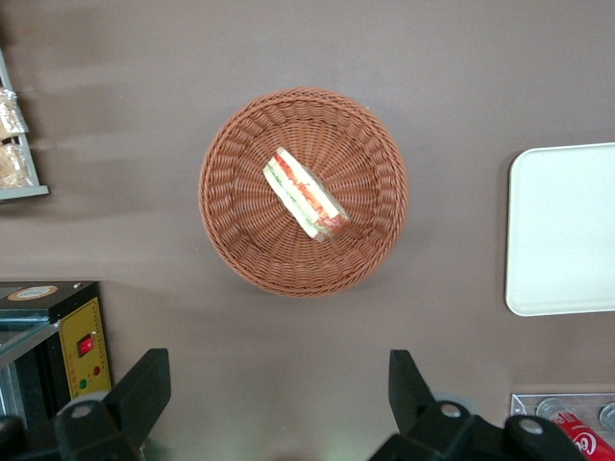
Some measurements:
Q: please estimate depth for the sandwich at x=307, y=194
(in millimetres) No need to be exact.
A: 468
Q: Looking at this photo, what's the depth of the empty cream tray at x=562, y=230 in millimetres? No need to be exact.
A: 577
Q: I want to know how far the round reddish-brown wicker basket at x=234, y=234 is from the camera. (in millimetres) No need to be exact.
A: 566
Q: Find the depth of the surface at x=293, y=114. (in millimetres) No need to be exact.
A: 528
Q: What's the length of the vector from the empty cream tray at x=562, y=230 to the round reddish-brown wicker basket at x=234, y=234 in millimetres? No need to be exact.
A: 508
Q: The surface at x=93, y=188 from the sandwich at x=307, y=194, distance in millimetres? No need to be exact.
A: 356
